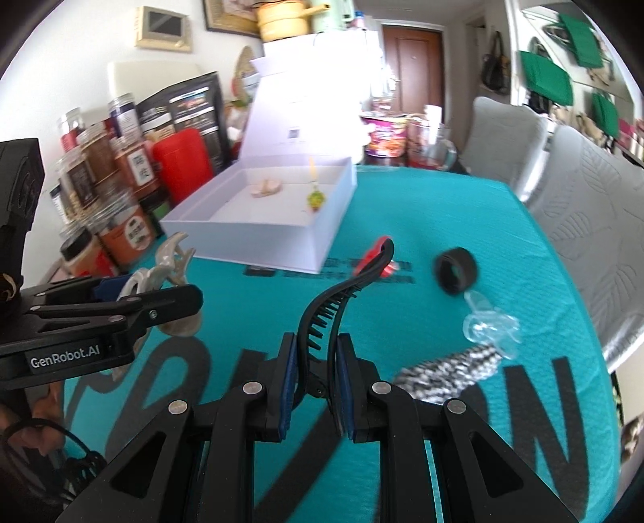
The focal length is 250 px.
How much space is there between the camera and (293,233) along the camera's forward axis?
0.232m

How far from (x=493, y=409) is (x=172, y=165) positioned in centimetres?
52.7

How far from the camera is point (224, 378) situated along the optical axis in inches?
7.10

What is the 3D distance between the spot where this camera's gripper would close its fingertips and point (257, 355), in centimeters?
8.8

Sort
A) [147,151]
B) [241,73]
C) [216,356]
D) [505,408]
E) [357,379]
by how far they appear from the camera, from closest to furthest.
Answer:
[357,379] → [505,408] → [216,356] → [147,151] → [241,73]

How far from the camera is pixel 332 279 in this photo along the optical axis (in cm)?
25.0

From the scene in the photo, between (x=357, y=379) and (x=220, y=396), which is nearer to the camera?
(x=357, y=379)

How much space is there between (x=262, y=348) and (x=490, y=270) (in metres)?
0.251

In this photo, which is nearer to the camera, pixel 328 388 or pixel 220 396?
pixel 328 388

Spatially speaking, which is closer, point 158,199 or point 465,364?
point 465,364

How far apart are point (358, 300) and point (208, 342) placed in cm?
14.4

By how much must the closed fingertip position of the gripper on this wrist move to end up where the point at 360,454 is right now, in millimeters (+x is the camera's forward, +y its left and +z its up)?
(0, -28, -81)

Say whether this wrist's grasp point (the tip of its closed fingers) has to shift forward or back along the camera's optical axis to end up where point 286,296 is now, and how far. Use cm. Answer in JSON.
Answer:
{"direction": "forward", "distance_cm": 11.1}

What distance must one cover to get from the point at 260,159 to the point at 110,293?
365 mm

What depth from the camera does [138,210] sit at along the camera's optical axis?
296 mm

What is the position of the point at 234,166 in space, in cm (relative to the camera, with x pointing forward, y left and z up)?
(41.3, 15.2, 20.1)

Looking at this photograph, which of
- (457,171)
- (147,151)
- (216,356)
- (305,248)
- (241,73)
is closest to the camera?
(216,356)

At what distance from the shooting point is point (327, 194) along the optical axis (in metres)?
0.381

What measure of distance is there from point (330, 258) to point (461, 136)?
11.360 ft

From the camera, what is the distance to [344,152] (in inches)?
14.46

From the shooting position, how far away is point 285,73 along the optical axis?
39.3 cm

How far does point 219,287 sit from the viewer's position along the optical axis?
260 millimetres

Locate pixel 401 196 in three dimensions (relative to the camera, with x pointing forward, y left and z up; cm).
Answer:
(35.7, -13.2, 12.2)

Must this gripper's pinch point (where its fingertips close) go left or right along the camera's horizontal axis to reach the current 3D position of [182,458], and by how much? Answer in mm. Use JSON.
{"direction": "left", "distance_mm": 37}

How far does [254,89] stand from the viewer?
1.948 feet

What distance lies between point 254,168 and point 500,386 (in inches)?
19.15

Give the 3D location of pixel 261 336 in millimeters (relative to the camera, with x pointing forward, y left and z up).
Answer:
(208, 47, -54)
